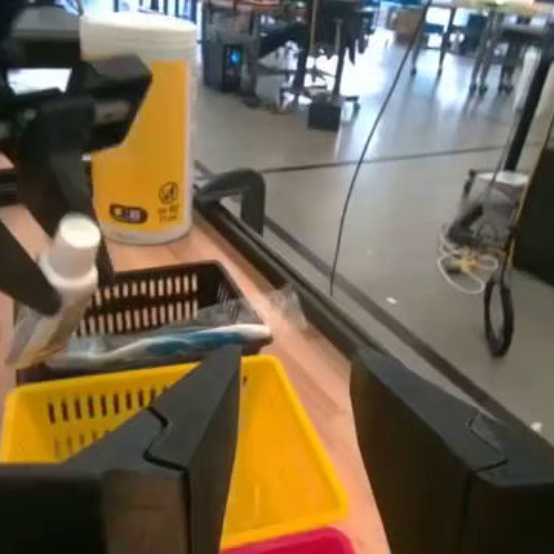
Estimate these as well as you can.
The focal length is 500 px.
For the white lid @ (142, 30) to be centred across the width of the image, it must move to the right.
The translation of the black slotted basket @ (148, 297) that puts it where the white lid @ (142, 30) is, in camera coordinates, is 1.4 centimeters left, 23.2 centimeters up and 3.4 centimeters forward.
